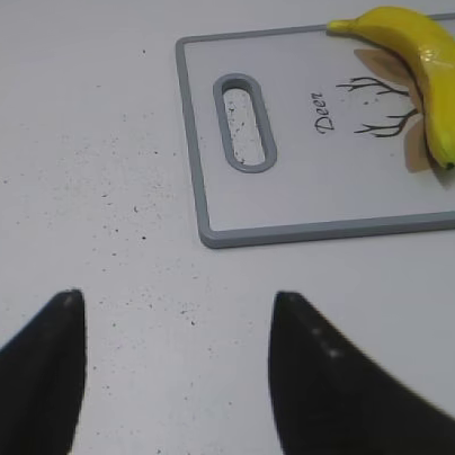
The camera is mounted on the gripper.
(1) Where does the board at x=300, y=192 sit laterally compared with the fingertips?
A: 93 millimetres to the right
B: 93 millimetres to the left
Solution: A
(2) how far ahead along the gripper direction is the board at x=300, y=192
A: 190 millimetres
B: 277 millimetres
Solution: B
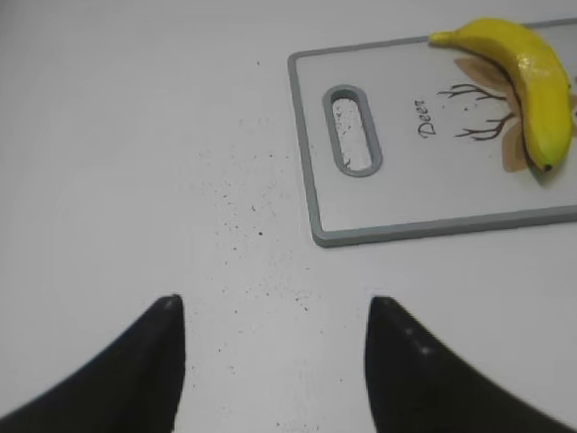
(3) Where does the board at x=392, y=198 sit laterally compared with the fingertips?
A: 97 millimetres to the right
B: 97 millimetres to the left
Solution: A
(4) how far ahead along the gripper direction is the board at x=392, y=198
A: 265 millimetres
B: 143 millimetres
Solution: A
